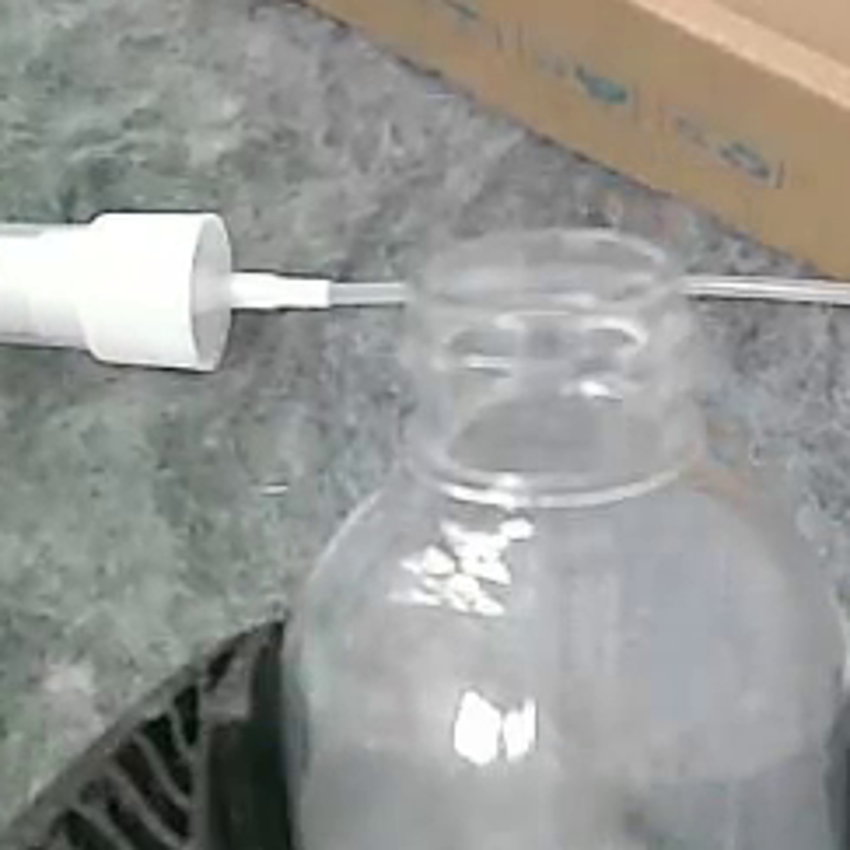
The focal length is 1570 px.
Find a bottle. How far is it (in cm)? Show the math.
Pixel: (575, 652)
Edge pixels: (292, 755), (844, 755)
Size in the image = 844 − 292 = 552 px
Physical size ≈ 4.2 cm
Depth = focal length × physical size / size in the image = 1570 × 4.2 / 552 = 11.9 cm
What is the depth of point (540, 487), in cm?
11.8
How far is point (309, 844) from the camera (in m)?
0.12
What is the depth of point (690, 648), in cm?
11.6
